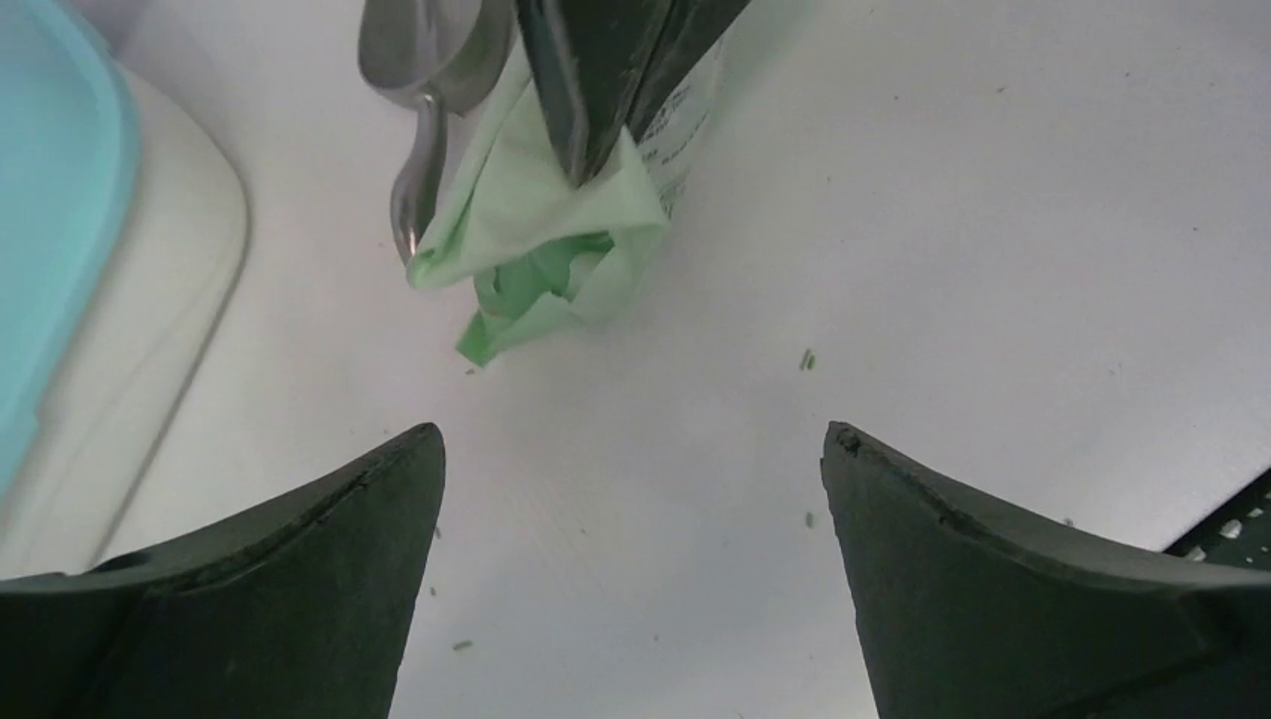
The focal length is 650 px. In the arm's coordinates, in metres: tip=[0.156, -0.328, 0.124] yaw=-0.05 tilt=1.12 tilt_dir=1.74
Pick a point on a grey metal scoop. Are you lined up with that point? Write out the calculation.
Grey metal scoop: pixel (435, 44)
Going straight down, the gripper lands at: (754, 457)
Error right in the picture ≈ -0.168 m
Error up in the picture ≈ 0.229 m
Picture right, in the arm's axes = (cos(yaw), sin(yaw)) = (cos(-0.05), sin(-0.05)) = (0.999, -0.050)
Picture up, in the arm's axes = (-sin(yaw), cos(yaw)) = (0.050, 0.999)
Move = error right * picture right + error up * picture up = -0.168 * (0.999, -0.050) + 0.229 * (0.050, 0.999) = (-0.156, 0.237) m
Target = tip + move = (0.156, -0.328) + (-0.156, 0.237) = (0.000, -0.091) m
Length of the move = sqrt((-0.156)^2 + 0.237^2) = 0.284 m
Lined up (within 0.02 m)? 0.284 >= 0.02, so no
